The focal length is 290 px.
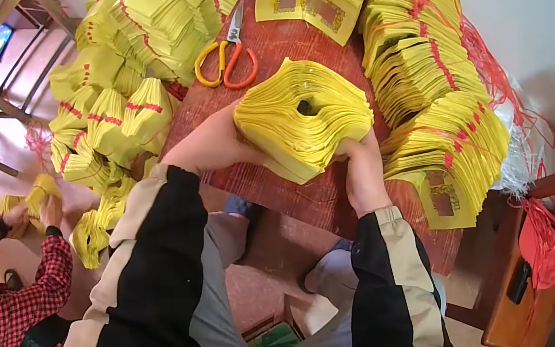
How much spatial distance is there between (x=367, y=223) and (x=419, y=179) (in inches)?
7.37

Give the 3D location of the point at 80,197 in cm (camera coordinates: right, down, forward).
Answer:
(-75.4, 7.2, 90.4)

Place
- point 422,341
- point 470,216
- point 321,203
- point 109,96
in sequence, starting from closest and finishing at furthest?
point 422,341 < point 470,216 < point 321,203 < point 109,96

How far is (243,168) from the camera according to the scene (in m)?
0.483

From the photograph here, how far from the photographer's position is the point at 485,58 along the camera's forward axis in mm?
540

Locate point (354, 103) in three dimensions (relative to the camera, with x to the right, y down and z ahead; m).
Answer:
(0.107, -0.098, 0.377)

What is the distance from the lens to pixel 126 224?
0.303 meters

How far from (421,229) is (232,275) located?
0.621 metres

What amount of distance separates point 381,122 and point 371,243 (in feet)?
0.839

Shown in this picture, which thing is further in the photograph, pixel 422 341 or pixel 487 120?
pixel 487 120

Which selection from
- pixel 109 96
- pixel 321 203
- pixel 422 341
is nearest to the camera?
pixel 422 341

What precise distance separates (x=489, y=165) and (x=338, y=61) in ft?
1.132

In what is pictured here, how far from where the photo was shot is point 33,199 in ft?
2.236

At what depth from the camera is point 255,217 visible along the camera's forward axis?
900mm

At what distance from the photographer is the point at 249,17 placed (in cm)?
54.2

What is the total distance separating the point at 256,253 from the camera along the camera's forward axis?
91.4 cm

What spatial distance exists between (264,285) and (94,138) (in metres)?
0.700

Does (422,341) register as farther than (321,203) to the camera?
No

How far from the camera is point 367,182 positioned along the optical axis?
37.9 centimetres

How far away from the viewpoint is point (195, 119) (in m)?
0.496

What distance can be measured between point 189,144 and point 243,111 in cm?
8.1

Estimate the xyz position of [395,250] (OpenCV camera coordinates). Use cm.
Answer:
(15.5, 9.3, 33.6)
